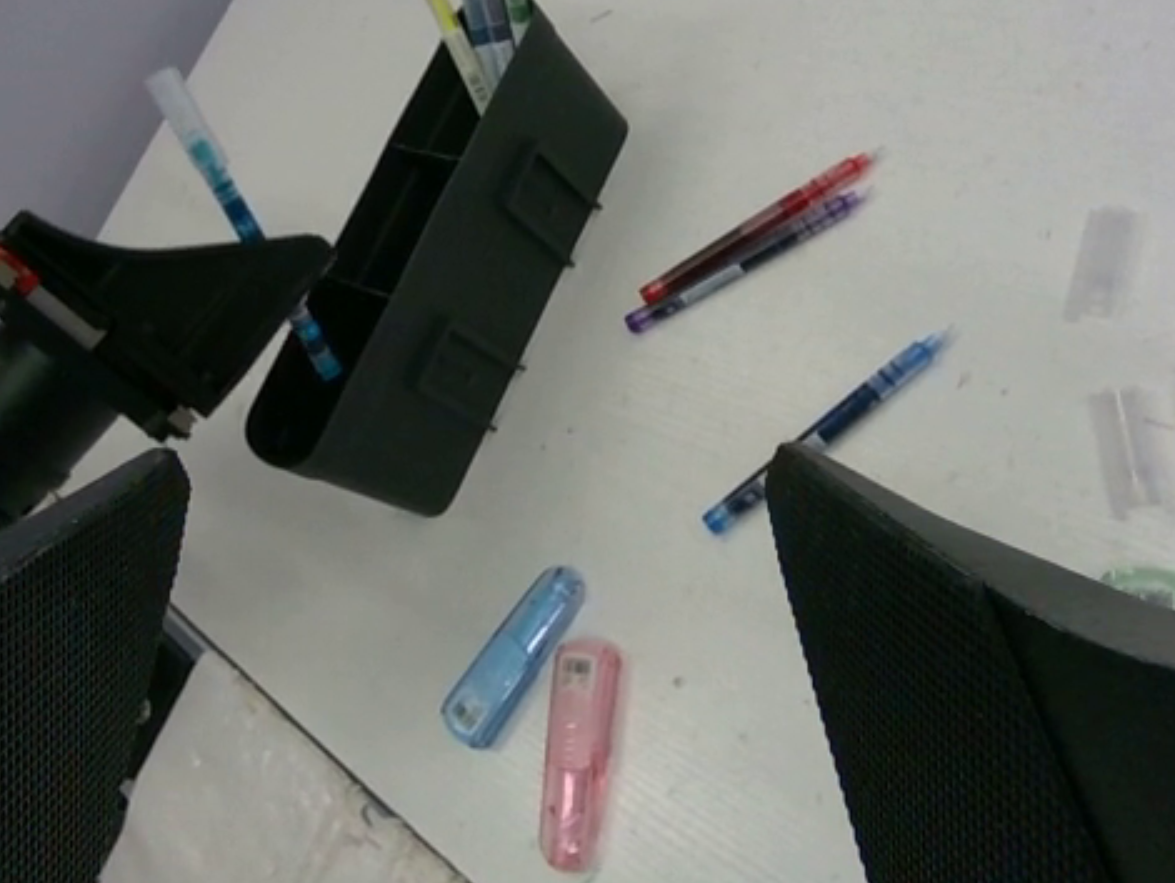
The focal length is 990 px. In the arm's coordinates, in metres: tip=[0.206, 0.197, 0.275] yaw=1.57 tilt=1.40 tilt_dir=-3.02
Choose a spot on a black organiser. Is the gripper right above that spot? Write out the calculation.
Black organiser: at (471, 216)
Where the gripper would land: (905, 671)
Error right in the picture ≈ -0.132 m
Error up in the picture ≈ 0.196 m
Picture right, in the arm's axes = (cos(yaw), sin(yaw)) = (cos(1.57), sin(1.57)) = (0.001, 1.000)
Picture up, in the arm's axes = (-sin(yaw), cos(yaw)) = (-1.000, 0.001)
Move = error right * picture right + error up * picture up = -0.132 * (0.001, 1.000) + 0.196 * (-1.000, 0.001) = (-0.196, -0.132) m
Goal = tip + move = (0.206, 0.197) + (-0.196, -0.132) = (0.010, 0.065) m
Distance to move = sqrt((-0.196)^2 + (-0.132)^2) = 0.236 m
Lined up (within 0.02 m)? 0.236 >= 0.02, so no
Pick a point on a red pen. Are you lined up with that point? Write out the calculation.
Red pen: at (726, 248)
Where the gripper would land: (905, 671)
Error right in the picture ≈ -0.042 m
Error up in the picture ≈ 0.186 m
Picture right, in the arm's axes = (cos(yaw), sin(yaw)) = (cos(1.57), sin(1.57)) = (0.001, 1.000)
Picture up, in the arm's axes = (-sin(yaw), cos(yaw)) = (-1.000, 0.001)
Move = error right * picture right + error up * picture up = -0.042 * (0.001, 1.000) + 0.186 * (-1.000, 0.001) = (-0.186, -0.042) m
Goal = tip + move = (0.206, 0.197) + (-0.186, -0.042) = (0.020, 0.155) m
Distance to move = sqrt((-0.186)^2 + (-0.042)^2) = 0.191 m
Lined up (within 0.02 m)? 0.191 >= 0.02, so no
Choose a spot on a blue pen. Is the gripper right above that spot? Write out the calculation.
Blue pen: at (848, 411)
Where the gripper would land: (905, 671)
Error right in the picture ≈ -0.002 m
Error up in the picture ≈ 0.098 m
Picture right, in the arm's axes = (cos(yaw), sin(yaw)) = (cos(1.57), sin(1.57)) = (0.001, 1.000)
Picture up, in the arm's axes = (-sin(yaw), cos(yaw)) = (-1.000, 0.001)
Move = error right * picture right + error up * picture up = -0.002 * (0.001, 1.000) + 0.098 * (-1.000, 0.001) = (-0.098, -0.002) m
Goal = tip + move = (0.206, 0.197) + (-0.098, -0.002) = (0.108, 0.195) m
Distance to move = sqrt((-0.098)^2 + (-0.002)^2) = 0.098 m
Lined up (within 0.02 m)? 0.098 >= 0.02, so no
